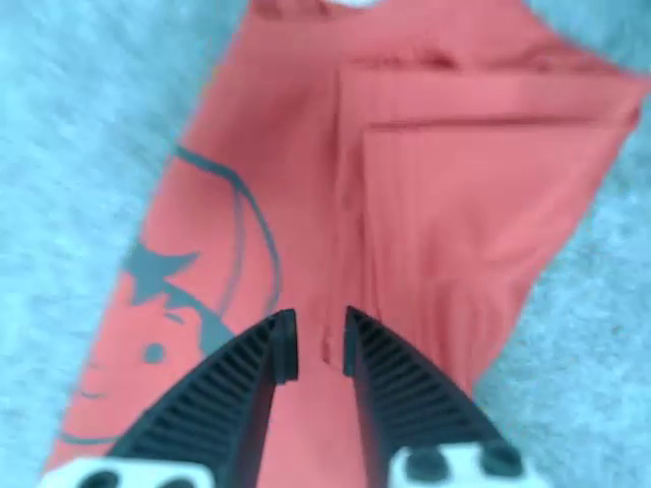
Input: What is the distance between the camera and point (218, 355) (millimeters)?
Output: 109 mm.
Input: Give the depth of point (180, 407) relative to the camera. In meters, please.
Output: 0.091 m.
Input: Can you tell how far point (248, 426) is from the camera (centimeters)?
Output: 9.4 cm.
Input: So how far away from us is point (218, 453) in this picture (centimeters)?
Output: 8.1 cm.
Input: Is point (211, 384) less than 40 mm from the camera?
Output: Nope.
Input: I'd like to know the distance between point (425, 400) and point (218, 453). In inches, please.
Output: 1.6 in.
